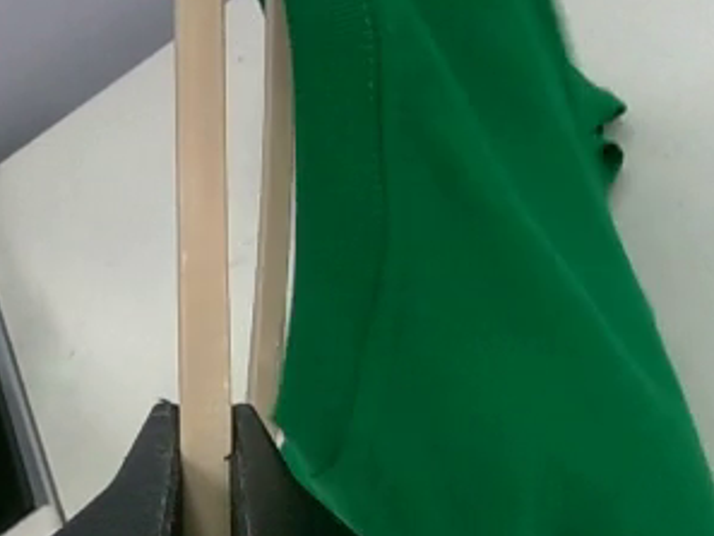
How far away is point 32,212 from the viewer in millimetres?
657

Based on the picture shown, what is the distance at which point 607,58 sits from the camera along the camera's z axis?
538 mm

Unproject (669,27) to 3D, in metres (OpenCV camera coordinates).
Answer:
(0.165, -0.129, 0.538)

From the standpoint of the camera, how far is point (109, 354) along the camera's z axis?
53.6cm

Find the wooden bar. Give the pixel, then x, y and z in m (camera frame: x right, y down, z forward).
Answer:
(200, 183), at (-0.021, -0.011, 0.127)

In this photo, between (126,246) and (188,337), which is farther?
(126,246)

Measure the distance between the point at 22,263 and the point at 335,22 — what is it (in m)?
0.513

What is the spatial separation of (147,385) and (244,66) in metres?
0.264

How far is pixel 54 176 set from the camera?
2.218 ft

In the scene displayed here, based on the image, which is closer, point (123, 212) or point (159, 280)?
point (159, 280)

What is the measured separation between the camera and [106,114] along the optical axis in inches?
27.58

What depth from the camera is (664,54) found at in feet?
1.725

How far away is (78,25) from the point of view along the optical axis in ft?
2.417

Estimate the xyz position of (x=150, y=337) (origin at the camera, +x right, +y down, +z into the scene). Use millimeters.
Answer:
(-119, 40, 531)

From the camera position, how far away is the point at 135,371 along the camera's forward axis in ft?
1.703

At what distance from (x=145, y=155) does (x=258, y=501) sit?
1.868 feet

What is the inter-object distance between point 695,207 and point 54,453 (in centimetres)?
34.7
